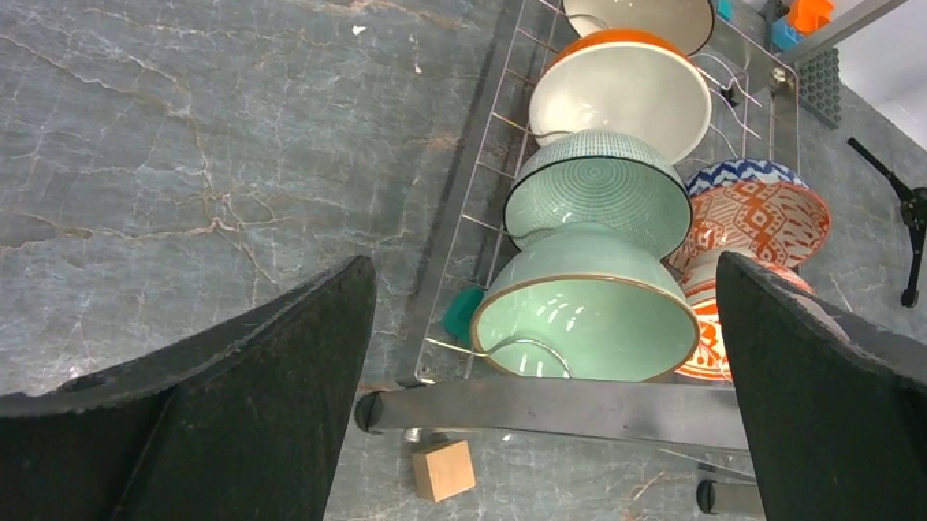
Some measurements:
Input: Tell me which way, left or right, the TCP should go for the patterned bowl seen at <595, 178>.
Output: right
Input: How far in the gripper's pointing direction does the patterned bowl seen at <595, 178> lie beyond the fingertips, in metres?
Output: 0.135 metres
